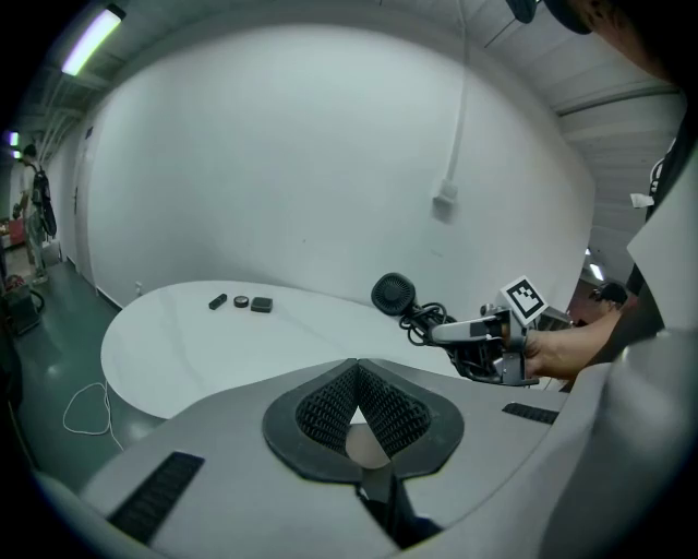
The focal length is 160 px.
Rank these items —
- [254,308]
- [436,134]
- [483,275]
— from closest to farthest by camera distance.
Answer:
[254,308], [436,134], [483,275]

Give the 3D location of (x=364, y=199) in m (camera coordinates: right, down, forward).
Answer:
(0.053, -0.319, 0.622)

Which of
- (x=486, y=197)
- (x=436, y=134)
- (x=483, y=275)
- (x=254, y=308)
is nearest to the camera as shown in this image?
(x=254, y=308)

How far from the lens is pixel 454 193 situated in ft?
1.910

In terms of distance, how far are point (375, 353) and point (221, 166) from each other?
97.4cm

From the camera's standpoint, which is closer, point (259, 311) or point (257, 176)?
point (259, 311)

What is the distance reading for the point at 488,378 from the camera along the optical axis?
18.0 centimetres

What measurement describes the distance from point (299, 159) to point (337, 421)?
76.5 cm

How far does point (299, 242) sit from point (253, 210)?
249 mm

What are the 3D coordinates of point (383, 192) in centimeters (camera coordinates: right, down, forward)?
(12.9, -34.8, 61.6)

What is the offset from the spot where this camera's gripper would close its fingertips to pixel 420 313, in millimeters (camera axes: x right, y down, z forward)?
(105, 4, 145)

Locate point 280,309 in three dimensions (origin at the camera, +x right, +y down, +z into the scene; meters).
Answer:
(-0.244, 0.107, 0.538)

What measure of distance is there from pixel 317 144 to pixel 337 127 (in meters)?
0.110

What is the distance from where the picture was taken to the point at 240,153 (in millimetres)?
528

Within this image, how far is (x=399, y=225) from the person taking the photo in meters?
0.658

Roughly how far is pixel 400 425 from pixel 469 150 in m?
0.976

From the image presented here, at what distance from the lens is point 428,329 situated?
0.237 m

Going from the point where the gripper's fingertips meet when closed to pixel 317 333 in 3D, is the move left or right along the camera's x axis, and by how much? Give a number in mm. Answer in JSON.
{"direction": "left", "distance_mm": 110}

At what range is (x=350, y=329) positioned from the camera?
543 mm

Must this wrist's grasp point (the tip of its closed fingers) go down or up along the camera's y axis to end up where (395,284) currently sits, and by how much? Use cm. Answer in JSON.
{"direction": "up", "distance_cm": 4.4}

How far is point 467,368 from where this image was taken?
7.78 inches

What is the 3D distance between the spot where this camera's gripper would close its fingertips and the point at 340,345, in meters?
0.376

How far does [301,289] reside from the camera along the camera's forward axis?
72.2cm

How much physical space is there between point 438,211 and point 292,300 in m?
0.719

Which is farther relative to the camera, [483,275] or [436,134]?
[483,275]

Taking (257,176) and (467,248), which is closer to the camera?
(257,176)

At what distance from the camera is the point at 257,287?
63.3cm
